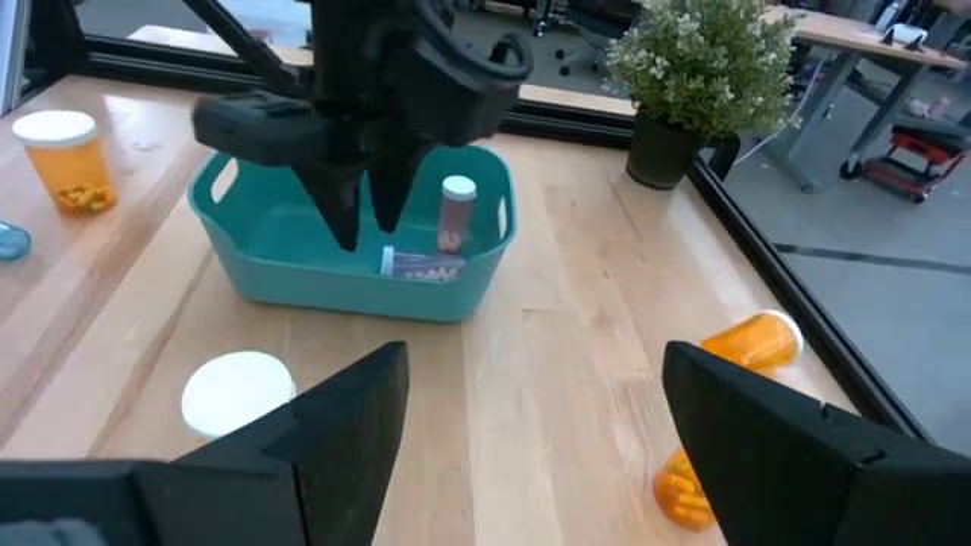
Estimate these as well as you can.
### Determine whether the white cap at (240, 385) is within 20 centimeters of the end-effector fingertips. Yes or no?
yes

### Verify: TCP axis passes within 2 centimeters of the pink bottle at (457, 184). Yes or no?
no

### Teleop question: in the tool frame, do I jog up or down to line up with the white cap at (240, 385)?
down

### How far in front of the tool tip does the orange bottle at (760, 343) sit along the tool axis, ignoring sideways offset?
approximately 21.4 centimeters

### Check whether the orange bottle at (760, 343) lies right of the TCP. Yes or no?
yes

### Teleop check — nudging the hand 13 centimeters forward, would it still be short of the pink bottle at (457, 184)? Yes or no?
yes

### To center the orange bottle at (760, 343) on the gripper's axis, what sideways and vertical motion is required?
right: 18.4 centimeters, down: 11.3 centimeters

